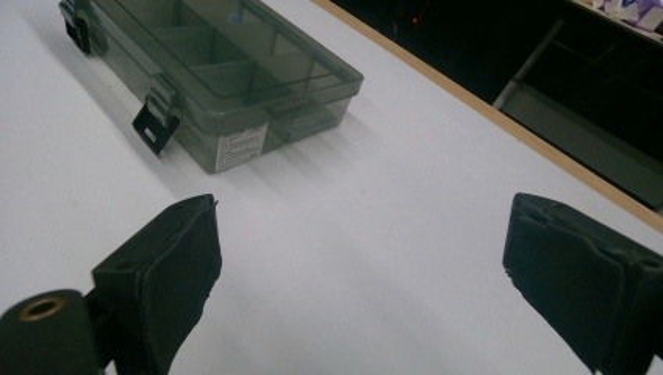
Q: At what distance from the camera does the point at [72, 144] appear?
A: about 19.0 centimeters
Q: At what distance from the camera does the box near [227, 80] appear?
A: about 20.5 centimeters
Q: At what distance from the camera does the point at [419, 341] appear?
A: about 17.4 centimeters
Q: At what distance from the camera does the point at [308, 160] appear?
A: about 24.4 centimeters
Q: At what distance from the camera does the point at [211, 78] appear?
A: about 20.0 centimeters
Q: At what distance from the camera does the point at [621, 296] appear?
A: about 6.1 centimeters
Q: Not the pixel distance, the real one: how far is the point at [480, 85] from the box near [227, 80]?
A: about 172.1 centimeters
Q: Measure how far the point at [621, 296] and the point at [308, 160] are from each other.
A: about 19.9 centimeters
